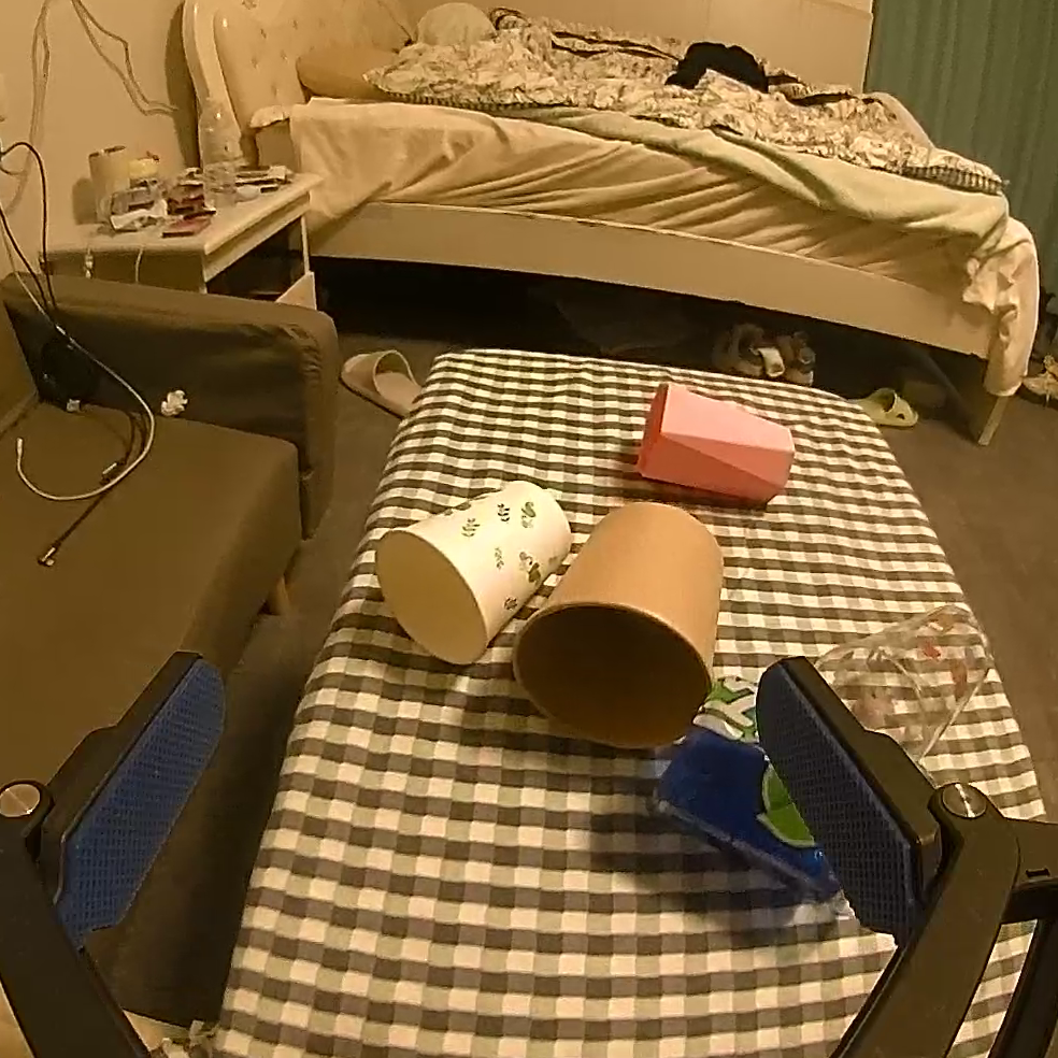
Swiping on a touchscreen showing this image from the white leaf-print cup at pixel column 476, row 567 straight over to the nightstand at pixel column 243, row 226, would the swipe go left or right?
left

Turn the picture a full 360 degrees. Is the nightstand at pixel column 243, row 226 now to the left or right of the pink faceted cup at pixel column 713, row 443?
left

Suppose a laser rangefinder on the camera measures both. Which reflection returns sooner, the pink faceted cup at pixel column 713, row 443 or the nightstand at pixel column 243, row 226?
the pink faceted cup

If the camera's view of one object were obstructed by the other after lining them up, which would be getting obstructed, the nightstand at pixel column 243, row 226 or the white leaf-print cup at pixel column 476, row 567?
the nightstand

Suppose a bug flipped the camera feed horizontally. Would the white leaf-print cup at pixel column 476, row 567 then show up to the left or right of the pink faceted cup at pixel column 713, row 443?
right

